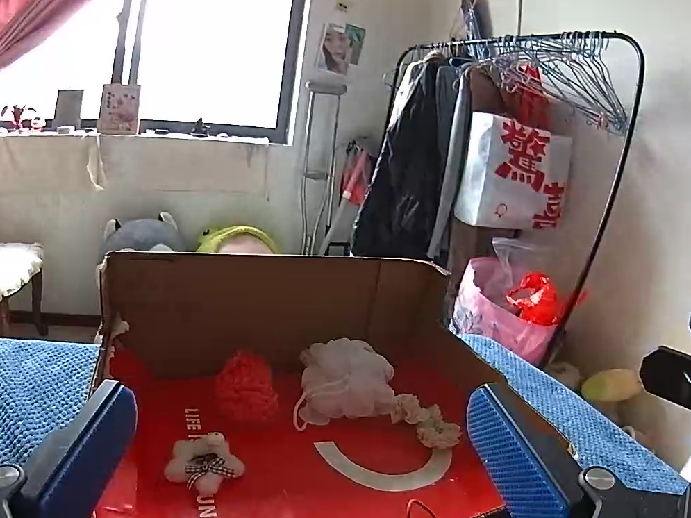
please estimate depth for the red pom-pom at column 246, row 395
Report lengths in mm.
Answer: 362
please estimate depth for the cardboard box at column 181, row 310
Report lengths in mm.
Answer: 414
Verify: width of the red pom-pom at column 246, row 395 > 81 millimetres? Yes or no?
Answer: No
